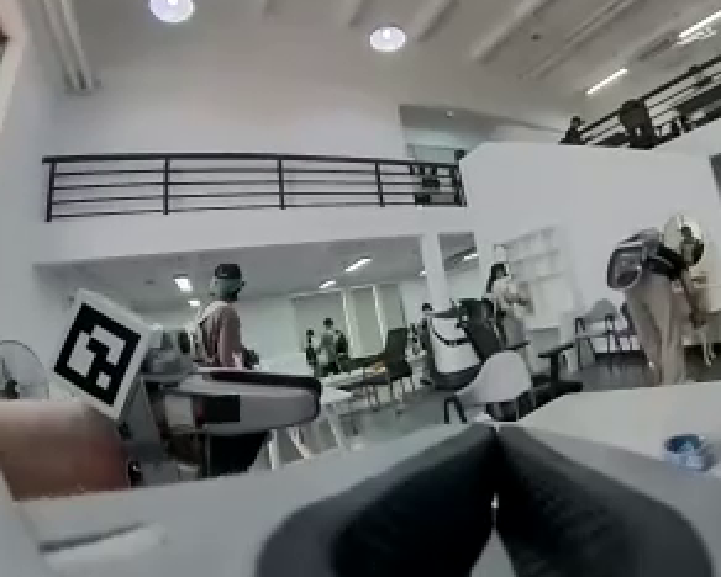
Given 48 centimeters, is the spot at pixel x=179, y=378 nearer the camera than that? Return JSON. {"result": true}
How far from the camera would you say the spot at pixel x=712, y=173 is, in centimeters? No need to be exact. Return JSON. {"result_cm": 254}
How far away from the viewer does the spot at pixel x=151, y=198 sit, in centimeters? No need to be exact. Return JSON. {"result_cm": 512}
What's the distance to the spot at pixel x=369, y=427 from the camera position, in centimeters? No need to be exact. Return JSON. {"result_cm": 449}
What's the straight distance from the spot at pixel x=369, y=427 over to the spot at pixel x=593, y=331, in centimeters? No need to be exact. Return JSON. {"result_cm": 301}
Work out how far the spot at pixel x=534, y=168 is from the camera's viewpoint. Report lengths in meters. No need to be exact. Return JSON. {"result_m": 4.72}
